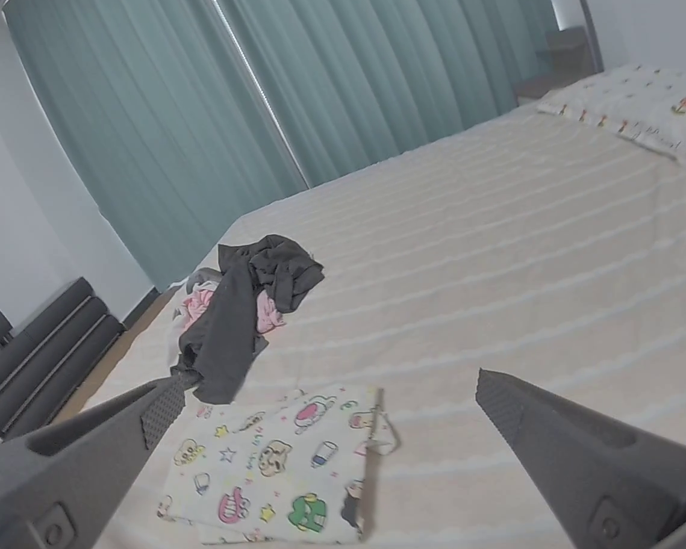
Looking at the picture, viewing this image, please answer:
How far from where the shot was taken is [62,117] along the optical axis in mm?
1585

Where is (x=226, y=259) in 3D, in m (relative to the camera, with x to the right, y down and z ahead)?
(-0.327, -0.037, 0.845)

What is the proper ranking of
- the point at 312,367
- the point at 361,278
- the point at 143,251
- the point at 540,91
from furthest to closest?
1. the point at 143,251
2. the point at 540,91
3. the point at 361,278
4. the point at 312,367

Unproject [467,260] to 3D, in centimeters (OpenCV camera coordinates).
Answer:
(24.0, -2.2, 58.6)

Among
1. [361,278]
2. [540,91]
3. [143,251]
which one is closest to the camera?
[361,278]

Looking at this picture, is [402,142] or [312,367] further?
[402,142]

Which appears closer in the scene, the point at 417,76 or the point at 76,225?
the point at 417,76

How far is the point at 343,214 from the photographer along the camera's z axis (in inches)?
41.25

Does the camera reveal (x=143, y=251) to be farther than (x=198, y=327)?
Yes

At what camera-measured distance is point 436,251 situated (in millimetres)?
649

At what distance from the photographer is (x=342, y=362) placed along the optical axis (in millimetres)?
522

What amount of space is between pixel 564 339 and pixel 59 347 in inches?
98.78

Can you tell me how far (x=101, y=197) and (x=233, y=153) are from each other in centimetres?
125.2

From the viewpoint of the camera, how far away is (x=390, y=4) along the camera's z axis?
1184 mm

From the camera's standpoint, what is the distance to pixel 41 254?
5.274 ft

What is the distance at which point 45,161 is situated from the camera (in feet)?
5.265

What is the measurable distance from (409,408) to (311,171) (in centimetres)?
156.7

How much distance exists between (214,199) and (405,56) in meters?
1.453

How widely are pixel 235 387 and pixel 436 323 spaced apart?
37.8 centimetres

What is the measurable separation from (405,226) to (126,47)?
1.997 m

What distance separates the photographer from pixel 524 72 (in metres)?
1.337

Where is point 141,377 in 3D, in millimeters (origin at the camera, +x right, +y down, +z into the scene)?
(-521, 287, 717)

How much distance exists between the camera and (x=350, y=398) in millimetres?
420
